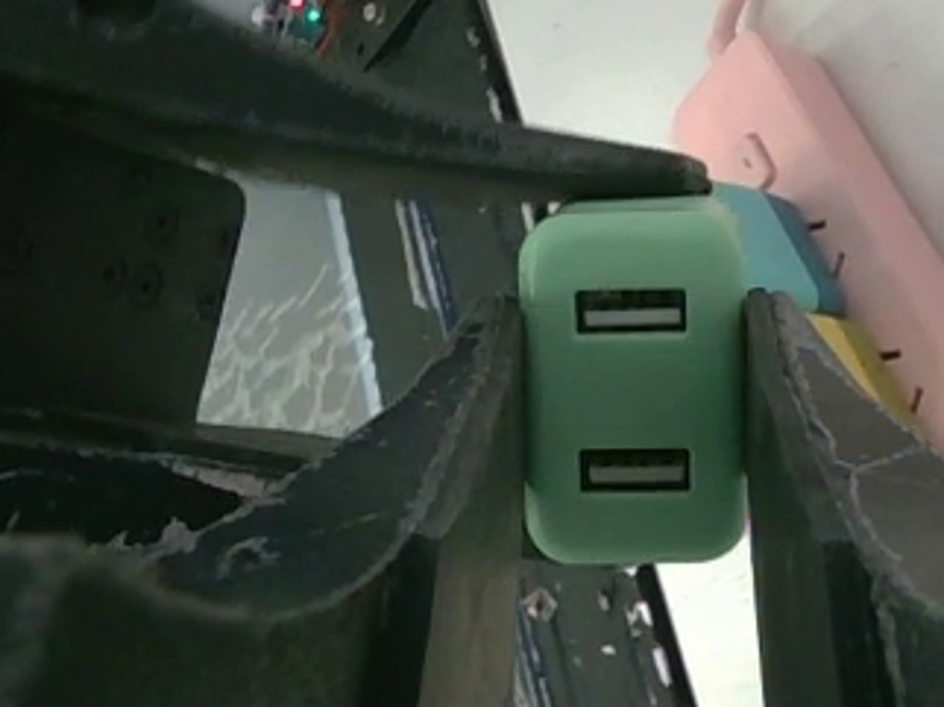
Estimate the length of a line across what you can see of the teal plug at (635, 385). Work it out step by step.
True size ~ 4.1 cm
Edges: (630, 202), (640, 563)
Apparent size = sqrt((640 - 630)**2 + (563 - 202)**2) = 361 px
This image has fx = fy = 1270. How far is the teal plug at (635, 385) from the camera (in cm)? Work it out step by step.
Depth = focal length * true size / apparent size = 1270 * 4.1 / 361 = 14.4 cm
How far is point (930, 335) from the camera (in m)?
0.302
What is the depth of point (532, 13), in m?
0.498
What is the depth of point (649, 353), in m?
0.139
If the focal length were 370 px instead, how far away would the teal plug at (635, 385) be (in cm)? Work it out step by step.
Depth = focal length * true size / apparent size = 370 * 4.1 / 361 = 4.2 cm
